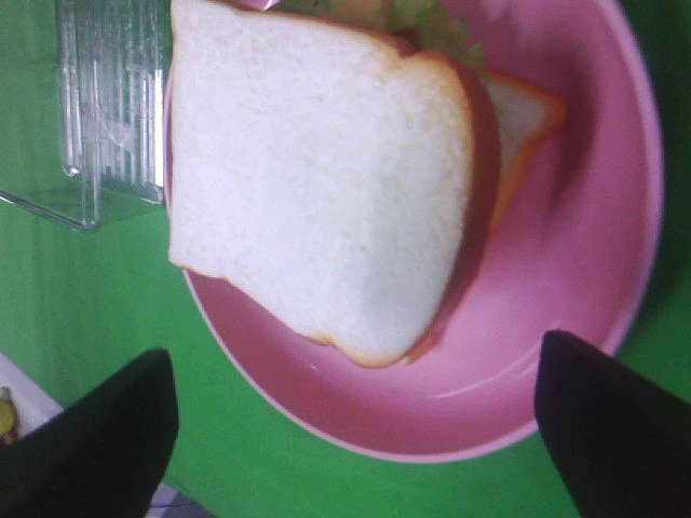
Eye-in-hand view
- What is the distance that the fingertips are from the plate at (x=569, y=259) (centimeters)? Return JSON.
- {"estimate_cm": 9.6}
